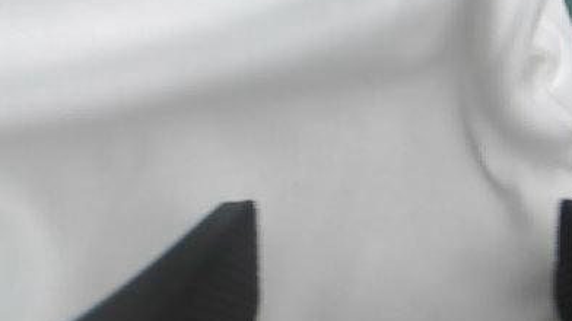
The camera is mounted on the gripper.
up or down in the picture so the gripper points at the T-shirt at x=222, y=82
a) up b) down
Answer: a
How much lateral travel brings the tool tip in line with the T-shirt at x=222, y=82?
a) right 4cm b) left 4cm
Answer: b
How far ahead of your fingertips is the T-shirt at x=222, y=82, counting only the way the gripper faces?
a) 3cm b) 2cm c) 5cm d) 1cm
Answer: c
